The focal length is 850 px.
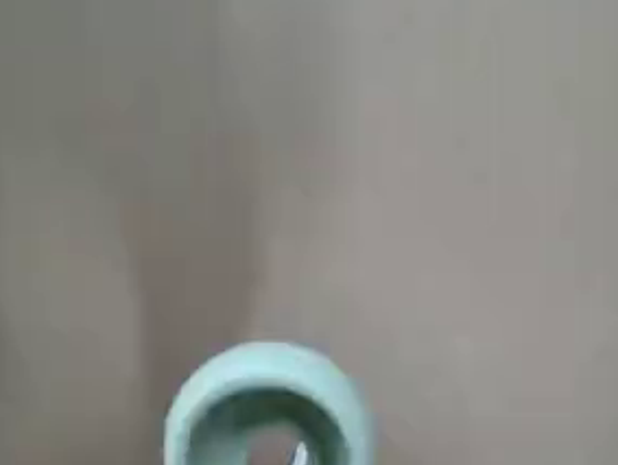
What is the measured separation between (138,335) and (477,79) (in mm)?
137

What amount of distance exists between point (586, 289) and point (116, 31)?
172 millimetres

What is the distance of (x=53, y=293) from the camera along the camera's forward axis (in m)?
0.278

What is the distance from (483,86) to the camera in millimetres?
277

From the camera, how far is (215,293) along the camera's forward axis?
0.279 meters

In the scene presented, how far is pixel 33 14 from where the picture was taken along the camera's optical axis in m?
0.272

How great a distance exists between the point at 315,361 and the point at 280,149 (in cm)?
16.3

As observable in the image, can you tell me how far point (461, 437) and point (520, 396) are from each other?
0.025 metres

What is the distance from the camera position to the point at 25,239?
27.7 centimetres

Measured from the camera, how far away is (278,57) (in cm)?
27.5

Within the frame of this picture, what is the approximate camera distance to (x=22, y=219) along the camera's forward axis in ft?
0.906

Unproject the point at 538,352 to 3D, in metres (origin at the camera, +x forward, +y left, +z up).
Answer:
(0.283, -0.078, -0.041)

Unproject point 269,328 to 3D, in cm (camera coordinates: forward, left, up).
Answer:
(28.0, 1.3, -3.2)

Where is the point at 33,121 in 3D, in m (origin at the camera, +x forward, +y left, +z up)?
(0.274, 0.086, 0.034)

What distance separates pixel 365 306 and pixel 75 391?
0.101 m

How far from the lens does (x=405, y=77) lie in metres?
0.276

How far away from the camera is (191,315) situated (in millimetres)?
279

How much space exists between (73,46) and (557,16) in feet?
0.497
